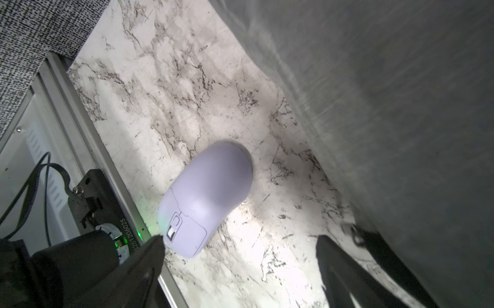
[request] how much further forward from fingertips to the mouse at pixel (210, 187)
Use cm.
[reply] 5.2
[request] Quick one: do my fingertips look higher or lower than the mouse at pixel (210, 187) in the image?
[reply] lower
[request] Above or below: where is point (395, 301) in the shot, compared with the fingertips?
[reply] below
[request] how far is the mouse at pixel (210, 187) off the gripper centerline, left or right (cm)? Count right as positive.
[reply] -2.8
